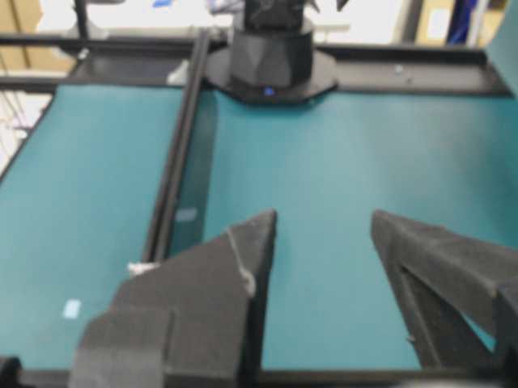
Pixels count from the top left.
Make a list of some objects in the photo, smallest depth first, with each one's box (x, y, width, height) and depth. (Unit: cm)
small white sticker: [62, 299, 20, 20], 45.6 cm
black metal rail: [142, 30, 68, 233], 48.9 cm
small white sticker: [176, 208, 21, 14], 56.1 cm
black metal rail: [0, 77, 178, 17], 80.0 cm
black metal rail: [317, 44, 170, 21], 90.2 cm
black metal rail: [0, 34, 193, 21], 91.3 cm
black metal rail: [74, 0, 15, 40], 96.9 cm
cardboard box: [416, 0, 39, 46], 246.7 cm
small white sticker: [427, 8, 24, 32], 247.0 cm

